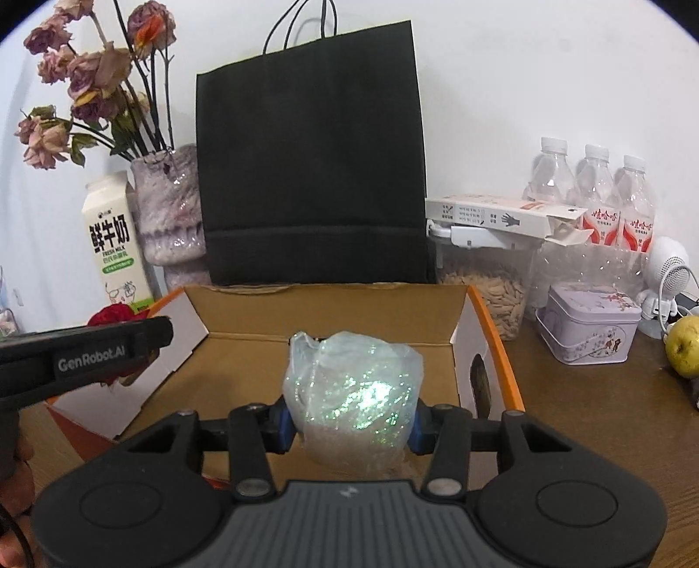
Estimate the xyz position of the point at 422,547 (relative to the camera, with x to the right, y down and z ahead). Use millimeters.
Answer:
(11, 36, 40)

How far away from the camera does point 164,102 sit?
360 millimetres

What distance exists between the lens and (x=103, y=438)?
13.9cm

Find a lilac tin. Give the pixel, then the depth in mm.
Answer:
[590,323], 252 mm

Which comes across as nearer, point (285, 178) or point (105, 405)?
point (105, 405)

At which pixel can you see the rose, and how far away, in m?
[112,313], 0.161 m

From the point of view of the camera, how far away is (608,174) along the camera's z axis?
0.279 m

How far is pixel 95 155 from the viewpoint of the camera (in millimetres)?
458

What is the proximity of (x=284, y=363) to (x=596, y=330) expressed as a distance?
0.320 m

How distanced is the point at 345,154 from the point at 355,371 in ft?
0.752

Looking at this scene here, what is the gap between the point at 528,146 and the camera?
312 mm

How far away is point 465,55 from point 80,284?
963mm

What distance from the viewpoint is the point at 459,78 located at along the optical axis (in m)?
0.295

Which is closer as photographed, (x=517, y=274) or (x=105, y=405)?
(x=105, y=405)

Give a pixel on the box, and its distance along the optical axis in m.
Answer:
[323,302], 0.328 m

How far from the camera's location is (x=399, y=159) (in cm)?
25.7

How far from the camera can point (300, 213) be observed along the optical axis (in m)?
0.312

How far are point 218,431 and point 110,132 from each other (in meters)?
0.488

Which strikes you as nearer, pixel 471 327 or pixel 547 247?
pixel 471 327

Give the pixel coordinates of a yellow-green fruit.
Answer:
(686, 345)

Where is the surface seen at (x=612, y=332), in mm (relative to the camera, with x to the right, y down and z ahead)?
(267, 18, 251)
